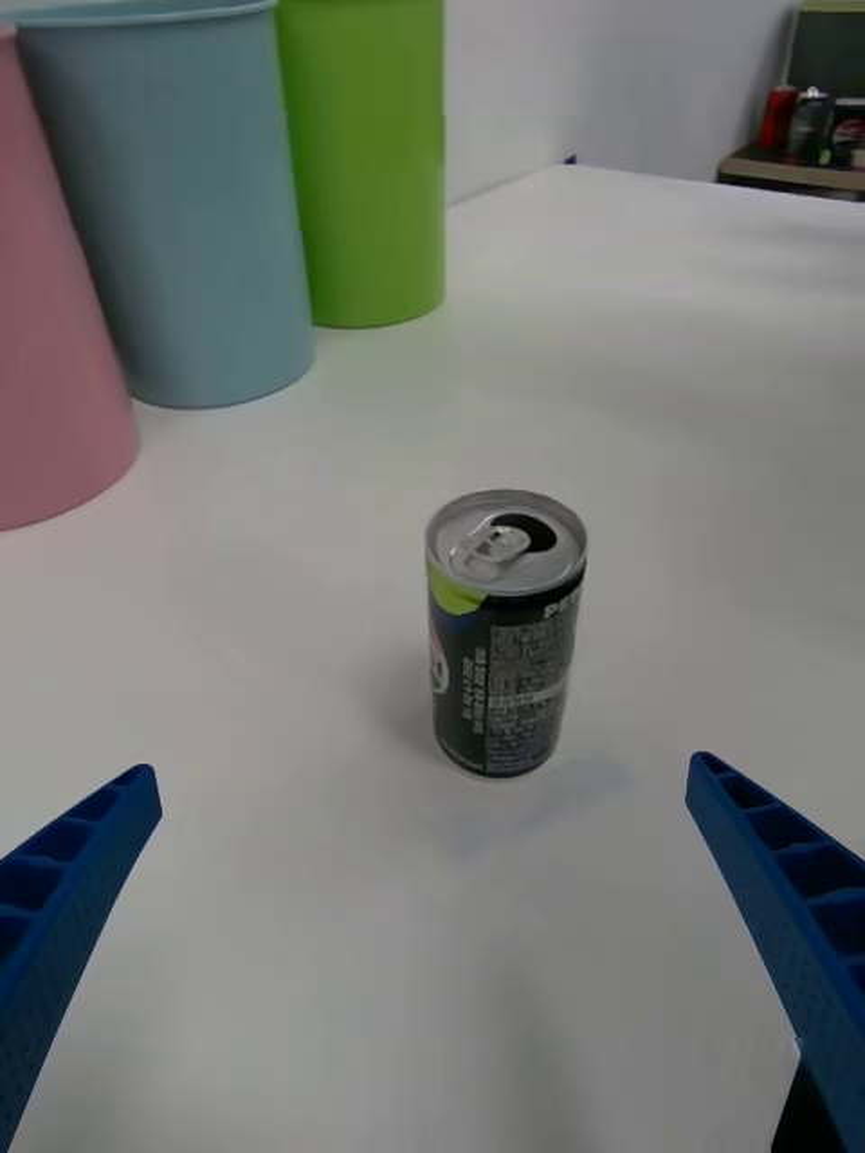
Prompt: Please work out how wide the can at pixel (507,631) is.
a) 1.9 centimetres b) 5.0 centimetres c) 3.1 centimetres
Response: b)

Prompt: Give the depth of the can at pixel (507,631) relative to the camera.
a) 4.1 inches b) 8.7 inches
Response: b)

